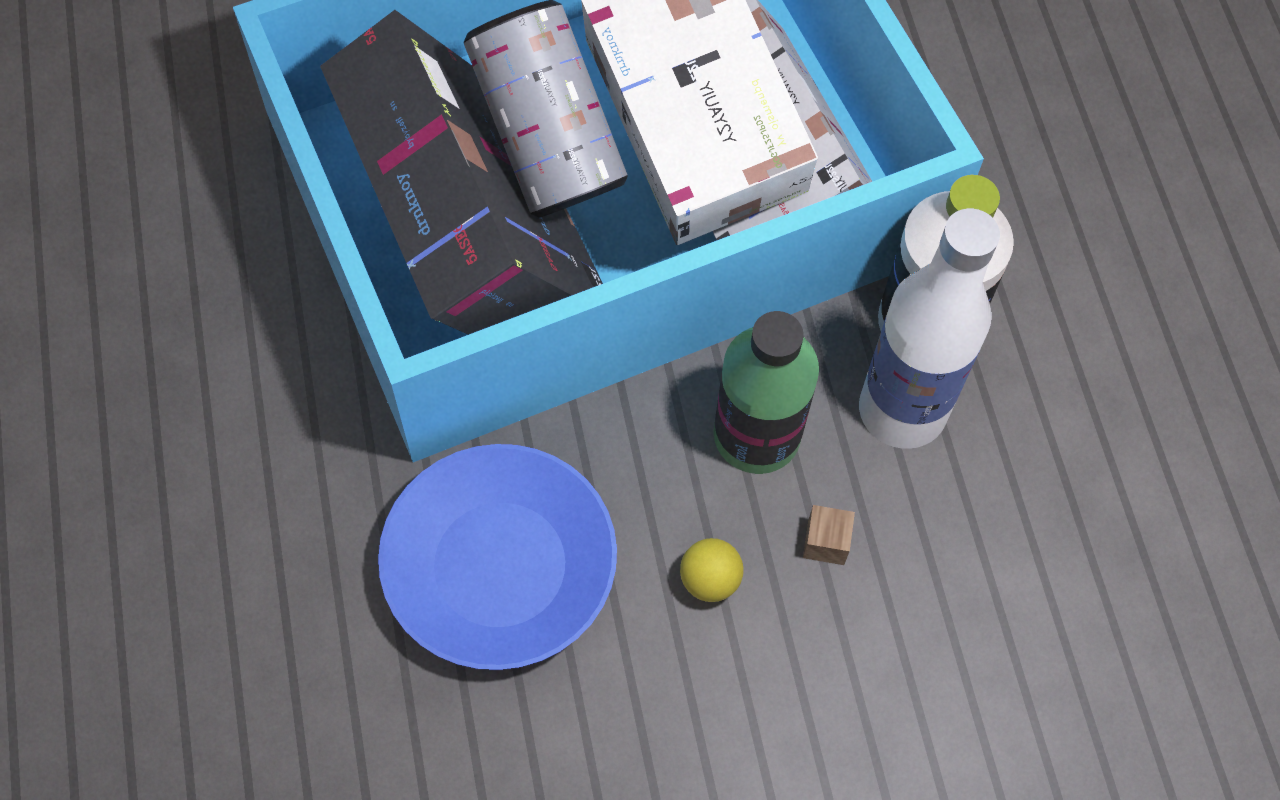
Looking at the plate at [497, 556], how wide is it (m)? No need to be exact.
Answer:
Approximately 0.15 meters.
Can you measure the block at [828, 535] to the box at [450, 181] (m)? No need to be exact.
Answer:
Approximately 0.32 meters.
